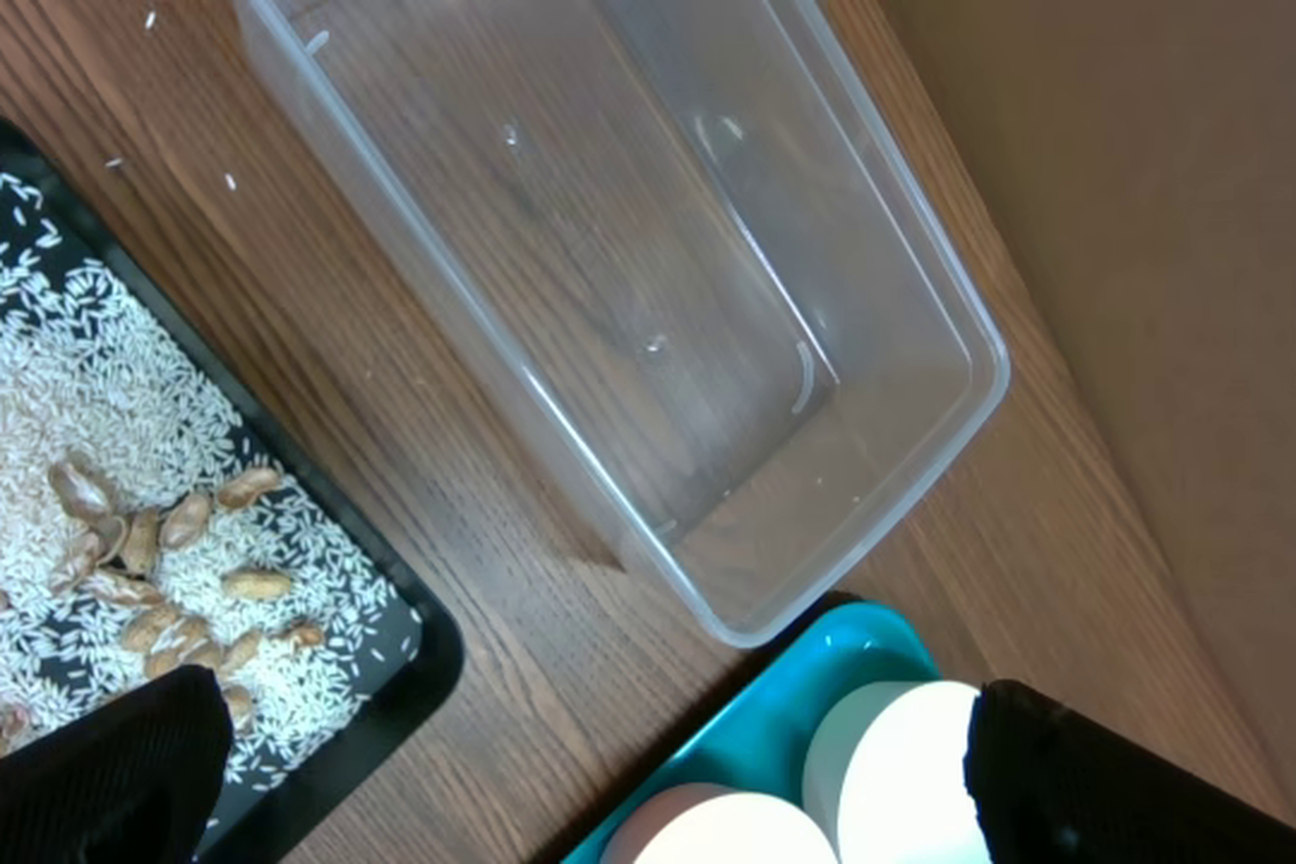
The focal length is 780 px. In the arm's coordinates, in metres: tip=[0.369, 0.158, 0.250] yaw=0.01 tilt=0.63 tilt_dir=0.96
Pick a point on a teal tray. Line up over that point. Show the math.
Teal tray: pixel (855, 649)
Where the gripper would land: (361, 536)
Gap right in the image ≈ 0.258 m
Gap up in the image ≈ -0.068 m
Image right, in the arm's axes = (cos(yaw), sin(yaw)) = (cos(0.01), sin(0.01)) = (1.000, 0.010)
Image up, in the arm's axes = (-sin(yaw), cos(yaw)) = (-0.010, 1.000)
Move = gap right · image right + gap up · image up = 0.258 · (1.000, 0.010) + (-0.068) · (-0.010, 1.000) = (0.259, -0.065) m
New position = tip + move = (0.369, 0.158) + (0.259, -0.065) = (0.628, 0.093) m
Length of the move = √(0.259² + (-0.065)²) = 0.267 m
Lined up to begin with (within 0.02 m)? 0.267 ≥ 0.02, so no
